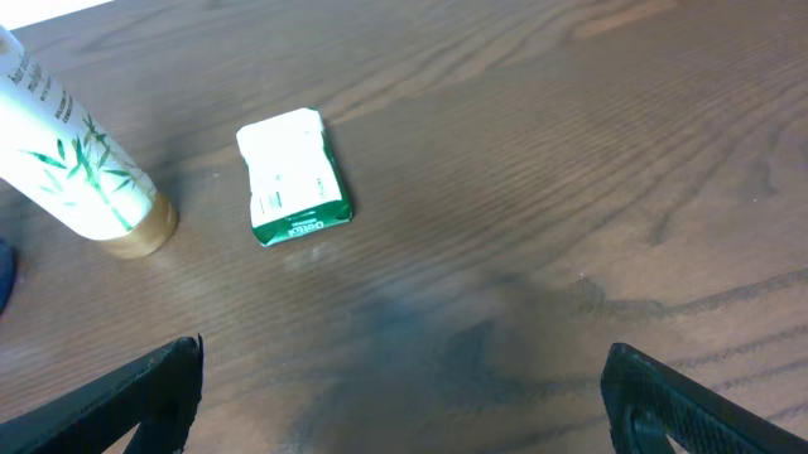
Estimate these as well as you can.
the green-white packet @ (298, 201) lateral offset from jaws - left by 5.9 cm
